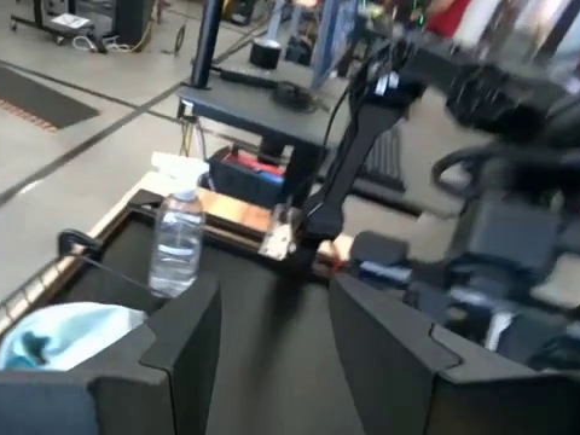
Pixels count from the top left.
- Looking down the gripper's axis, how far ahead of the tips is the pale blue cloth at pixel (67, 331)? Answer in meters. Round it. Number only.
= 0.30
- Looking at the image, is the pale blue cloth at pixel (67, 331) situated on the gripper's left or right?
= left
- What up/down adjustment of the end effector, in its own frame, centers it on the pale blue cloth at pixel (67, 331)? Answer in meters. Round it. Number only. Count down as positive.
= 0.23
